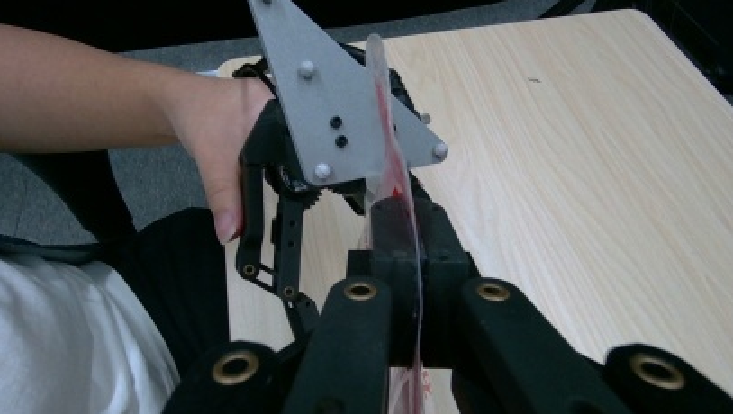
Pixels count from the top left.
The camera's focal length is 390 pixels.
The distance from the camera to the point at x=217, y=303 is 41.4 cm.
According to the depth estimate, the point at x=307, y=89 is 13.7 cm from the camera.
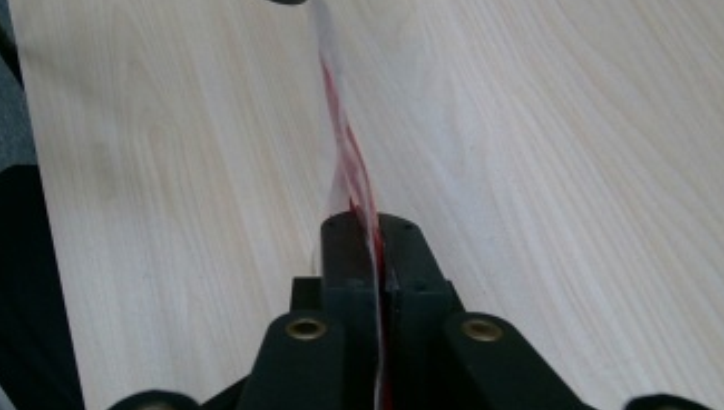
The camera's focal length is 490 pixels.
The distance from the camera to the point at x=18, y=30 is 30.1 cm.
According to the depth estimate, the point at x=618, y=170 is 30.5 cm from the camera.
